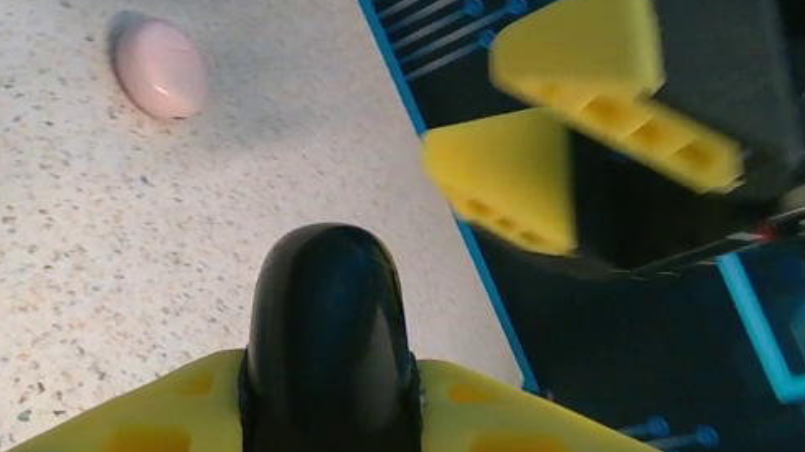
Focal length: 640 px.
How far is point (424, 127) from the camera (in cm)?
69.7
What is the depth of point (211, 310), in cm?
28.5
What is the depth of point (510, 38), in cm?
16.4
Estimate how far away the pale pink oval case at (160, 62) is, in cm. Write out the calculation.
Actual size ≈ 4.7 cm
Edges: (160, 20), (160, 117)
Size in pixels = 117 − 20 = 97 px
Distance from the camera = focal length × actual size / size in pixels = 640 × 4.7 / 97 = 31.0 cm
